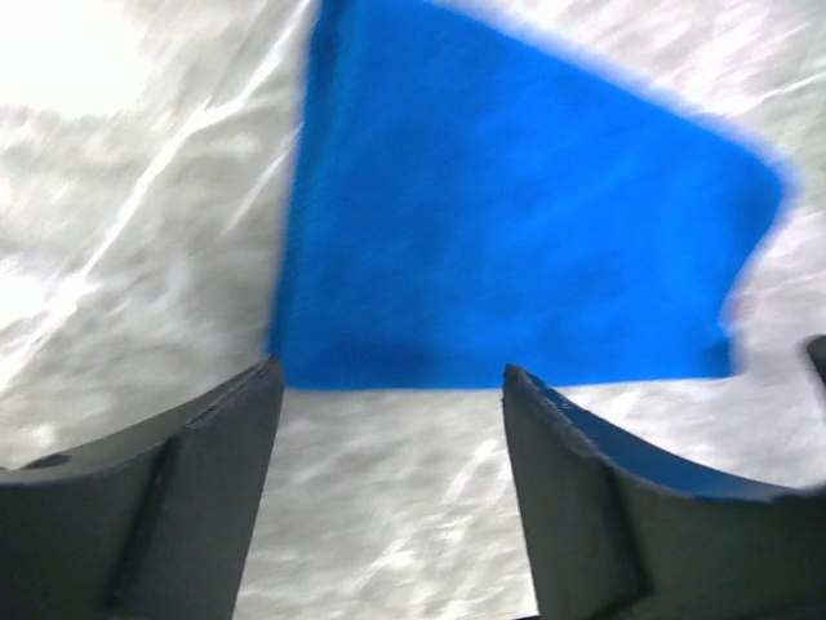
Q1. Distance of the blue towel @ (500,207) from the gripper fingertips in m? No need to be exact.
A1. 0.12

